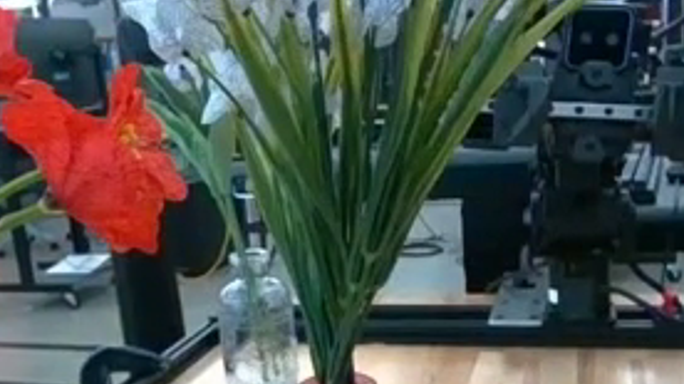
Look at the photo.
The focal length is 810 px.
**Question:** What's the camera depth reading for the surface at (x=45, y=370) (centimeters)?
**Answer:** about 318.7 cm

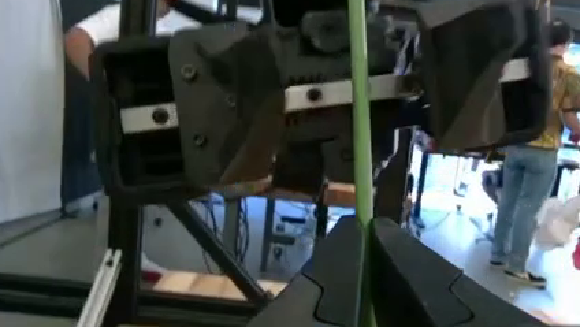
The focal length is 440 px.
**Question:** What's the camera depth reading for the surface at (x=63, y=156) (centimeters)?
**Answer:** about 359.5 cm

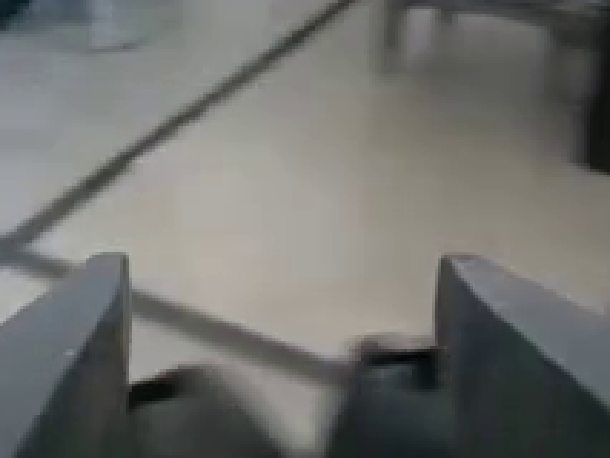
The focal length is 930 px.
**Question:** What's the camera depth reading for the surface at (x=522, y=259) (centimeters)?
**Answer:** about 219.1 cm

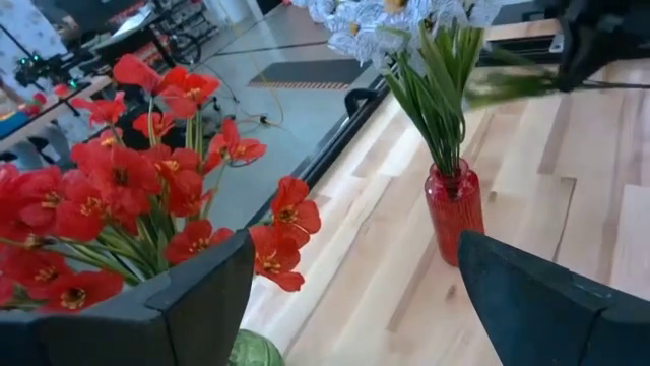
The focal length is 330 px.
**Question:** What's the camera depth reading for the surface at (x=101, y=173) (centimeters)?
**Answer:** about 15.3 cm

